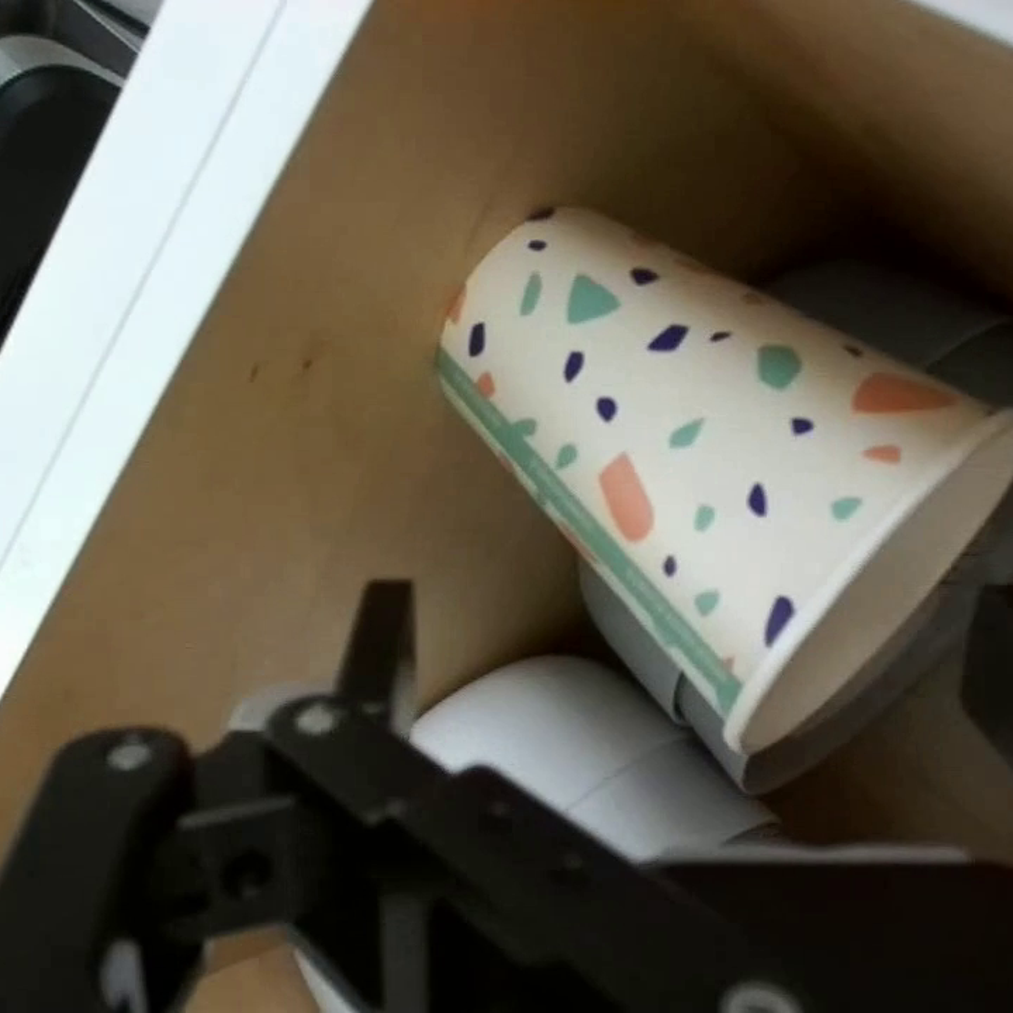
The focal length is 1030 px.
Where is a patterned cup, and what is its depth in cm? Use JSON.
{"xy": [767, 476], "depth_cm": 18.8}
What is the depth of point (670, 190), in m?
0.275
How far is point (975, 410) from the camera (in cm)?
19.0
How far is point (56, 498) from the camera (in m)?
0.217
